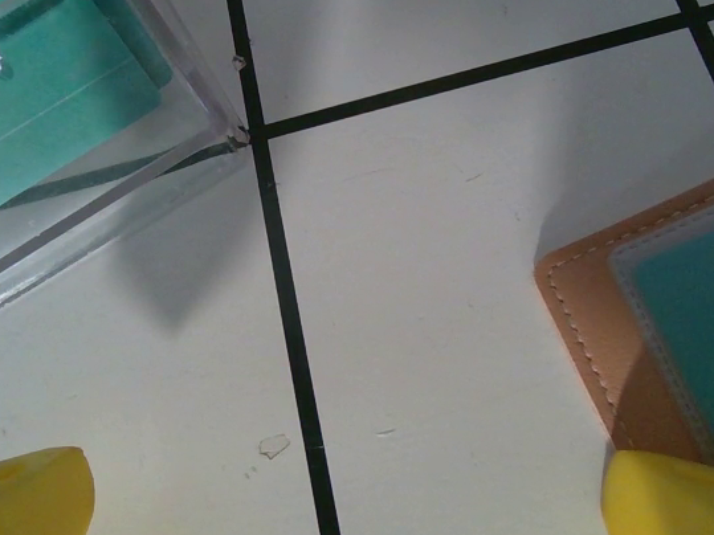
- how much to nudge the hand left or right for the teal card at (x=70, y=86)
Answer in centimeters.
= left by 5.8
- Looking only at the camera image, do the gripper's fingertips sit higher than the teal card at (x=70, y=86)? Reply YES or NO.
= NO
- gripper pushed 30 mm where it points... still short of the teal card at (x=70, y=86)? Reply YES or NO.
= YES
